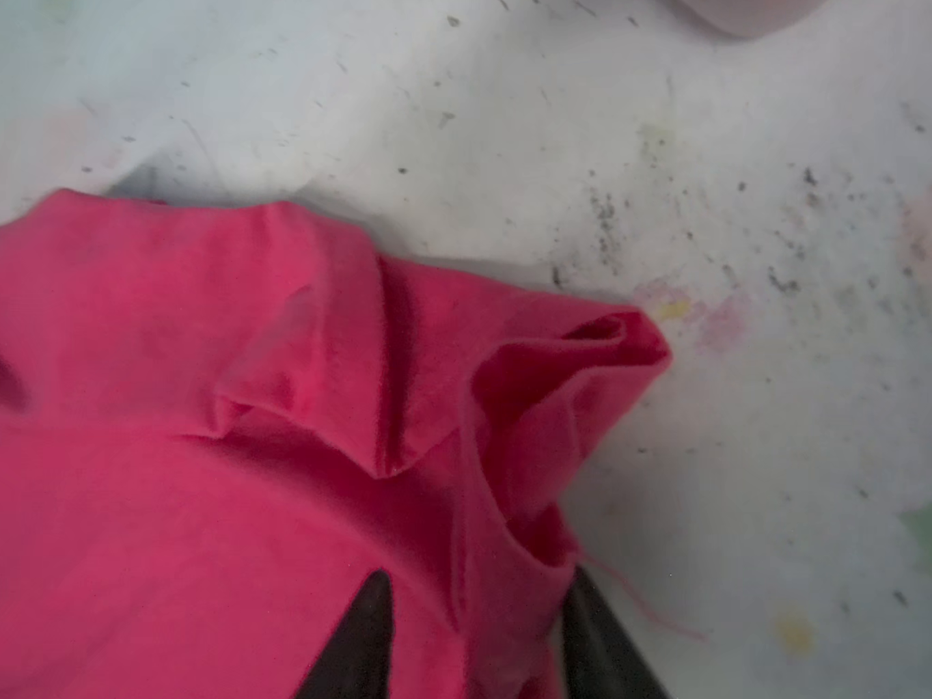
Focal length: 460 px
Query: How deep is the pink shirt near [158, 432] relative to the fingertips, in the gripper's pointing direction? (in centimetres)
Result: 5.2 centimetres.
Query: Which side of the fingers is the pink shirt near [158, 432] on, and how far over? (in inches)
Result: Left: 3.7 inches.
